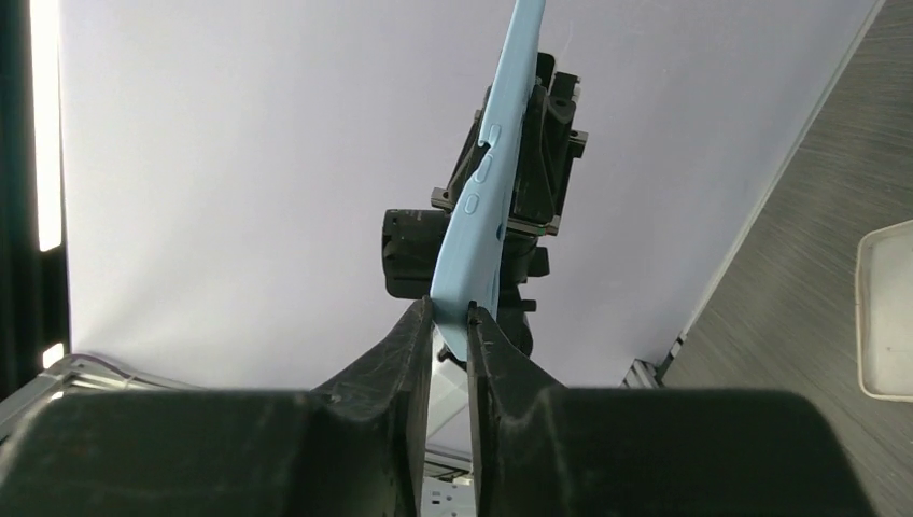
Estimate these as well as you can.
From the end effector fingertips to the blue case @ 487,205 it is 4 centimetres.
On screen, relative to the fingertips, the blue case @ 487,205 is higher.
